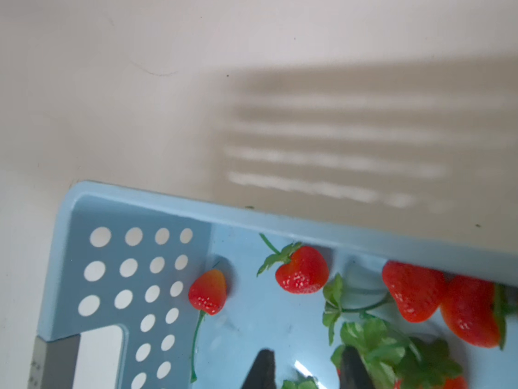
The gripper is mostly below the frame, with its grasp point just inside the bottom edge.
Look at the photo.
- Should the end effector go left or right so it's aligned with the red strawberry at x=415, y=285?
- right
- i need the depth for the green stem at x=194, y=377
Measure in cm.
- 19.1 cm
- Identify whether the green stem at x=194, y=377 is left or right of the gripper in the image.
- left
- Along the approach axis only, how far from the fingertips to the red strawberry at x=415, y=285 (cm)?
- 3.6 cm
- In this wrist-cam shot, should you move up or down to point straight at the green stem at x=194, y=377?
- down
